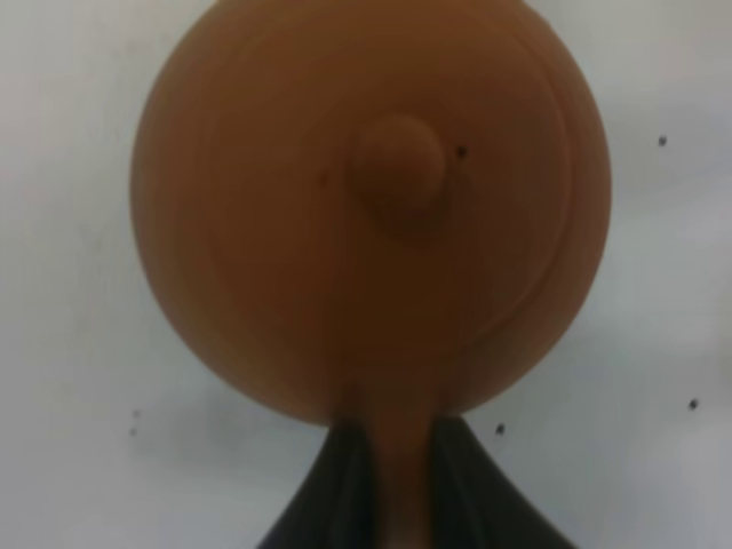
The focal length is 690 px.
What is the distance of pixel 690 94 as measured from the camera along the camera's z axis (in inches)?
8.37

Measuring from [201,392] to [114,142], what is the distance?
0.244ft

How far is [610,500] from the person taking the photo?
22.9 cm

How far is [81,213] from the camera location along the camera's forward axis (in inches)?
7.46

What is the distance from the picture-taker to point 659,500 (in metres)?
0.233

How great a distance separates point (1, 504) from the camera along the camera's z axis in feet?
0.647

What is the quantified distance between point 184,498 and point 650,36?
0.192m

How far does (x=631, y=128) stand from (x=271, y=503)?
15.6cm

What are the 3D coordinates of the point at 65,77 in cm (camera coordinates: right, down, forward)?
(-7.9, -5.2, 18.4)

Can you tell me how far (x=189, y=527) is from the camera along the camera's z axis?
0.205 metres

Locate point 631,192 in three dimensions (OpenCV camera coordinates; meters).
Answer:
(0.080, -0.025, 0.214)

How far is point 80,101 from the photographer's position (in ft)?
0.608

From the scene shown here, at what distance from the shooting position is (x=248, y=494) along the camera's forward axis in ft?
0.678

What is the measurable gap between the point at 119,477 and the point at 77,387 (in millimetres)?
29

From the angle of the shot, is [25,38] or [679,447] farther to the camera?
[679,447]

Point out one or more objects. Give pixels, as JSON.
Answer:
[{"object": "teapot", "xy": [372, 206]}]
